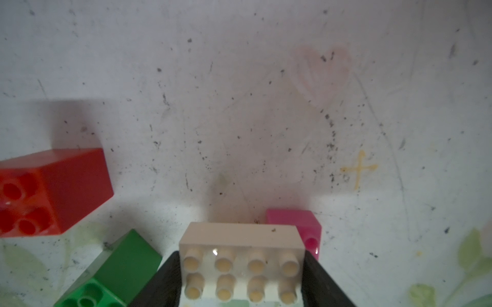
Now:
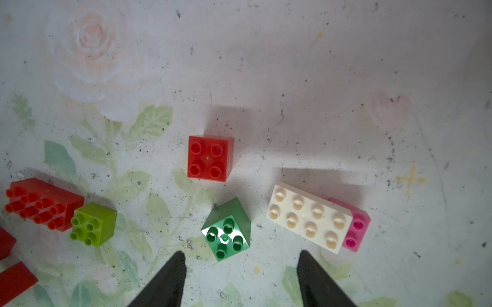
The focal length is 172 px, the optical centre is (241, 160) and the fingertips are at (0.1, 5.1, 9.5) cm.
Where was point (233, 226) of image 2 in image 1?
[99, 295]
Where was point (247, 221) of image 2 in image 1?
[154, 258]
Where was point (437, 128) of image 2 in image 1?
[388, 93]
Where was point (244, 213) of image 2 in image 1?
[149, 247]
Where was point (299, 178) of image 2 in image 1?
[213, 190]
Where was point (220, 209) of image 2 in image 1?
[114, 248]
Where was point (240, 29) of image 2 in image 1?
out of view
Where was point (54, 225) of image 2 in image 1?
out of view
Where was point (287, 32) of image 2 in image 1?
out of view
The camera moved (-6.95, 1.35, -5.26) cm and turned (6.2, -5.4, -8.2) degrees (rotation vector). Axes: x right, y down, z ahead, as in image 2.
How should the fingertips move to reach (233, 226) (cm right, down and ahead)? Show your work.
Same point in image 1: (99, 295)
Lens distortion: small
Corrected for the turn = (99, 295) rotated by (-6.2, 5.4, 8.2) degrees = (95, 294)
Disparity in x = 95 - 233 = -138 px
Pixels from centre = 95 - 241 = -146 px
Depth = (focal length * move right - pixels from centre * move ahead) / disparity = (172 * (-6.95) - (-146) * (-5.26)) / (-138) = (-1195.4 - 767.96) / (-138) = -1963.36 / (-138) = 14.2 cm
Right of the camera ~ -0.6 cm
Down from the camera ~ 5.2 cm
From the fingertips = (right, down, depth) - fingertips = (-0.6, 5.2, 14.2) - (0.1, 5.1, 9.5) = (-0.7, 0.1, 4.7) cm
Between the fingers? no
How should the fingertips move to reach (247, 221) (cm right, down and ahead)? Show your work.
Same point in image 1: (154, 258)
Lens distortion: small
Corrected for the turn = (154, 258) rotated by (-6.2, 5.4, 8.2) degrees = (154, 266)
Disparity in x = 154 - 247 = -93 px
Pixels from centre = 154 - 241 = -87 px
Depth = (focal length * move right - pixels from centre * move ahead) / disparity = (172 * (-6.95) - (-87) * (-5.26)) / (-93) = (-1195.4 - 457.62) / (-93) = -1653.02 / (-93) = 17.8 cm
Right of the camera ~ 0.6 cm
Down from the camera ~ 5.9 cm
From the fingertips = (right, down, depth) - fingertips = (0.6, 5.9, 17.8) - (0.1, 5.1, 9.5) = (0.5, 0.8, 8.3) cm
Between the fingers? no
